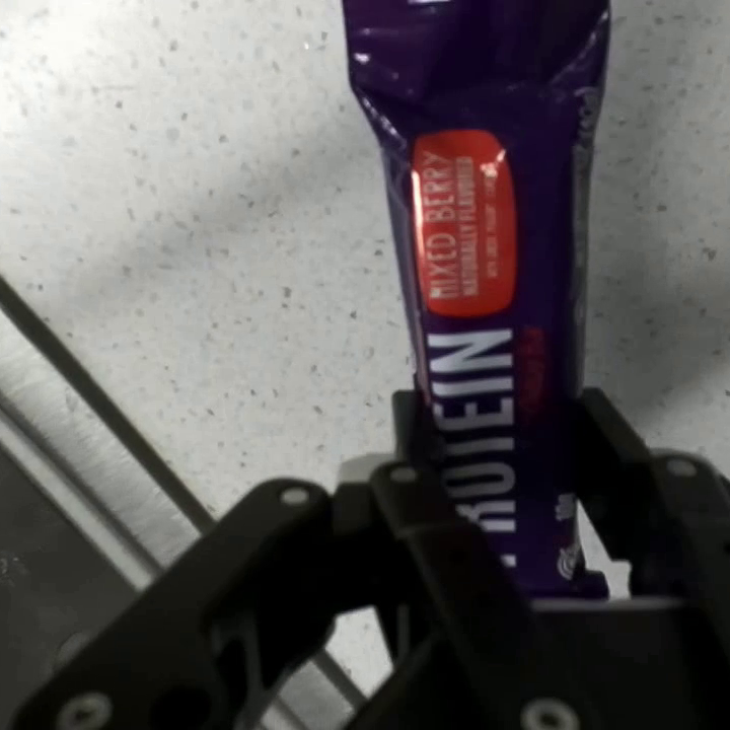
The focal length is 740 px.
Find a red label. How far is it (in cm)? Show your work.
Pixel: (463, 199)
Opposite edges: (460, 129), (469, 317)
Size in the image = √((469 - 460)² + (317 - 129)²) = 188 px
True size ≈ 3.4 cm
Distance from the camera = focal length × true size / size in the image = 740 × 3.4 / 188 = 13.4 cm
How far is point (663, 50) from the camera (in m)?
0.192
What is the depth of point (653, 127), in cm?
20.0
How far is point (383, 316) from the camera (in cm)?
22.9
